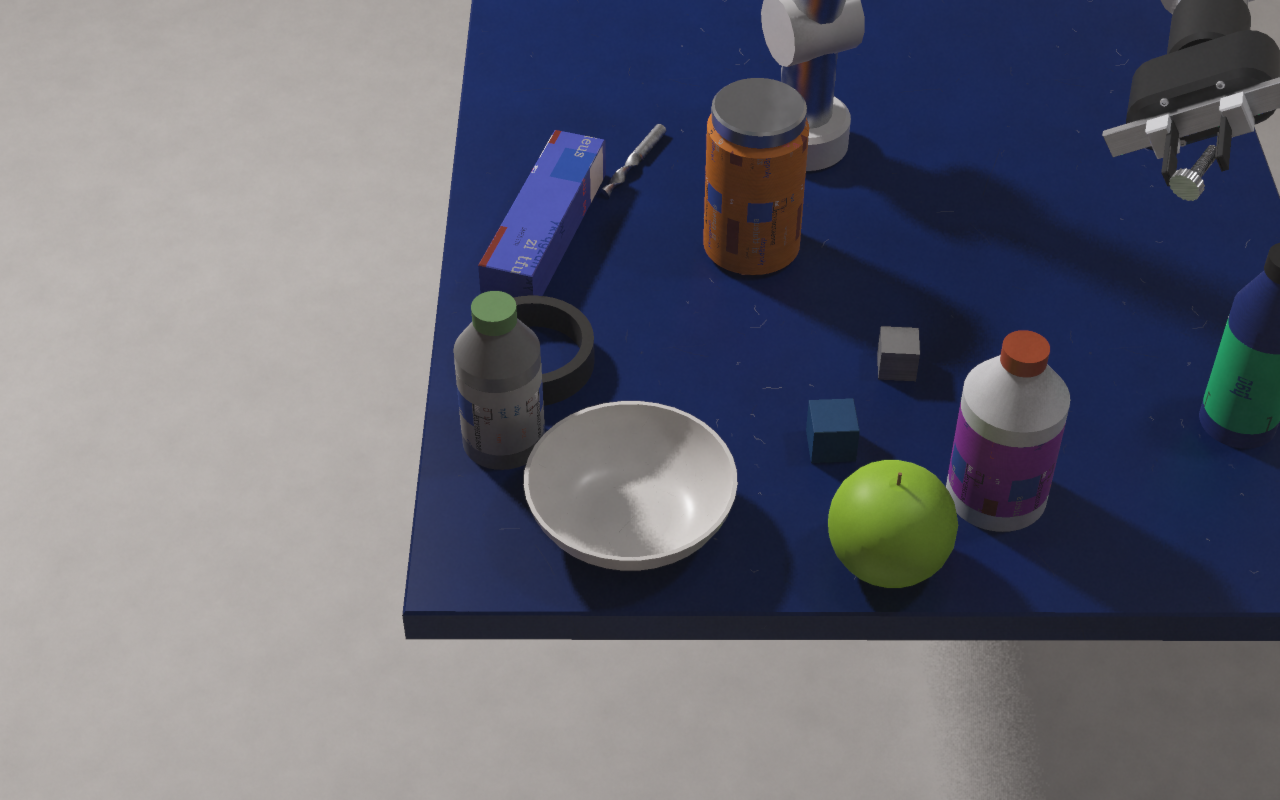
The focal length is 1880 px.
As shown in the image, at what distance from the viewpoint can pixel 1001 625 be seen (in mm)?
1239

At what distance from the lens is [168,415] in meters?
2.61

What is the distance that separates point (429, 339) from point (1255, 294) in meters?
1.62

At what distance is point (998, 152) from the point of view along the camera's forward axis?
5.138 feet

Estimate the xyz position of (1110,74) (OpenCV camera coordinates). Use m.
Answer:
(0.410, -0.284, 1.641)

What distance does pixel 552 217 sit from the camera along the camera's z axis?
4.762 feet

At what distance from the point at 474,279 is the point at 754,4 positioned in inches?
17.27

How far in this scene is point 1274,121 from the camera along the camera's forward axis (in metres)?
3.07

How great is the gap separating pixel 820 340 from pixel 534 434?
0.791 feet

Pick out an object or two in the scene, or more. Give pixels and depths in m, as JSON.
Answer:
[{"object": "block", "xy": [898, 353], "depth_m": 1.361}, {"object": "bottle", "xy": [1008, 436], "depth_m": 1.214}]

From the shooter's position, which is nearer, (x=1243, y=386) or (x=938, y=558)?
(x=938, y=558)

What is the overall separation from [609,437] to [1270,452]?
0.47m

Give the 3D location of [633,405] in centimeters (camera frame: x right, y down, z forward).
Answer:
(-0.4, 0.4, 130.5)

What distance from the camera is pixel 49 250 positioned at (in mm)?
2852

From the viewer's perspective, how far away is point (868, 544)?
1.20 metres

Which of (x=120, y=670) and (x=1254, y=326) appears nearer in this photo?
(x=1254, y=326)

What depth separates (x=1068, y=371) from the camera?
1387 millimetres

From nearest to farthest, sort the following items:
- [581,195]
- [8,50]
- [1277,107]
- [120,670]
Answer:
[1277,107] < [581,195] < [120,670] < [8,50]
